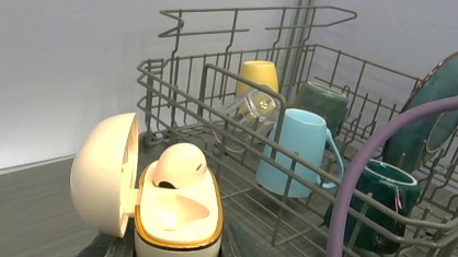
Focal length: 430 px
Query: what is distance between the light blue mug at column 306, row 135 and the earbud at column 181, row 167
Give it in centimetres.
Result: I'd say 45.9 cm.
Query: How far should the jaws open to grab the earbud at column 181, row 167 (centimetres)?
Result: roughly 1.5 cm
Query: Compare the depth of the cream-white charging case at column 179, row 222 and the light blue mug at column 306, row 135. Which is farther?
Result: The light blue mug, by depth.
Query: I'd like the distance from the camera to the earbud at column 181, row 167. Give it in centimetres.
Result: The depth is 12.3 cm.
